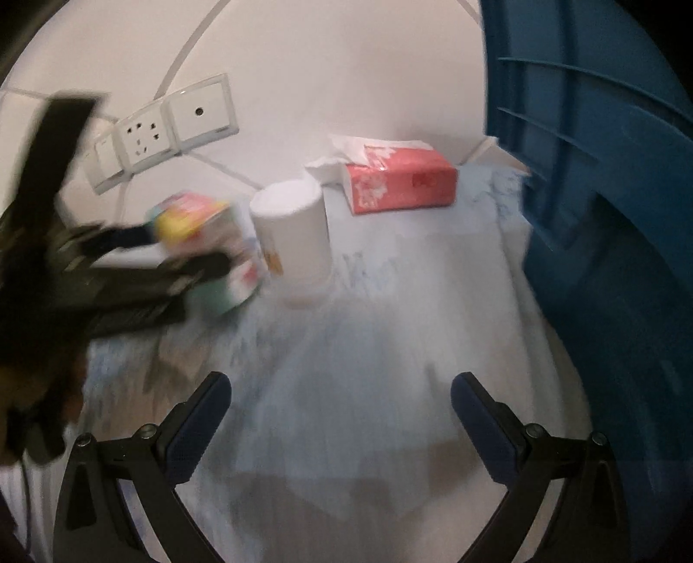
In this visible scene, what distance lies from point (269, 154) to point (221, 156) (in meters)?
0.07

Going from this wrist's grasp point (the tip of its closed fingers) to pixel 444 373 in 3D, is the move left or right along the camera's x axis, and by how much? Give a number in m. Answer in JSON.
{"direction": "right", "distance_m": 0.059}

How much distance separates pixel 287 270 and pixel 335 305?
4.3 cm

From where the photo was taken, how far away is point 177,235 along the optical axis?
133 mm

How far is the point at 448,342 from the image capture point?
15.7 centimetres

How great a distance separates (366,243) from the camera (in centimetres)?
23.2

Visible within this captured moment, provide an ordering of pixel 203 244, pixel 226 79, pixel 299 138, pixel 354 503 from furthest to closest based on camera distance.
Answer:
pixel 299 138 > pixel 226 79 > pixel 203 244 > pixel 354 503

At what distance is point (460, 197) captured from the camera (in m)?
0.28

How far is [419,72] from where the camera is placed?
24.9 centimetres

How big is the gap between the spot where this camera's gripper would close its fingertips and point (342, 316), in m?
0.06

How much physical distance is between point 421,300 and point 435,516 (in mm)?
139

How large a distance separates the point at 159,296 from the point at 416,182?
0.794 ft

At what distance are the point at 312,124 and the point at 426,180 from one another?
165 millimetres

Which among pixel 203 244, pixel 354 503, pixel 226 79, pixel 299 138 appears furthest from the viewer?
pixel 299 138

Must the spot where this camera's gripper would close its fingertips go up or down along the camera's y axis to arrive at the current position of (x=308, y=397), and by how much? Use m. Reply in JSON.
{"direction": "down", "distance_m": 0.021}

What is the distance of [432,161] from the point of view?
240 mm

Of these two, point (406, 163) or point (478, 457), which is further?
point (406, 163)

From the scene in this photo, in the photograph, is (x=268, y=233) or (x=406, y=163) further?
(x=406, y=163)

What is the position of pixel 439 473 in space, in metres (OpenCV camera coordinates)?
(0.049, 0.089, 0.106)

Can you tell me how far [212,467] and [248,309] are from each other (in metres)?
0.12

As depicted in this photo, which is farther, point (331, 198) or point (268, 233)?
point (331, 198)

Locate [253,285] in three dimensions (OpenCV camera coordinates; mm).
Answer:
(-64, -8, 186)

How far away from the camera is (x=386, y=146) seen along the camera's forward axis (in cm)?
25.5

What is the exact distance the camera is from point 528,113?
8.4 centimetres

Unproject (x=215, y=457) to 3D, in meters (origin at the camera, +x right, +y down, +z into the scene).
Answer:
(-0.072, 0.092, 0.120)

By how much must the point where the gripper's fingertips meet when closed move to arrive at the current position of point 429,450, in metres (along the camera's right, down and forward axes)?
(0.044, 0.043, -0.014)

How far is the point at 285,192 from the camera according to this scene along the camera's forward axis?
153 millimetres
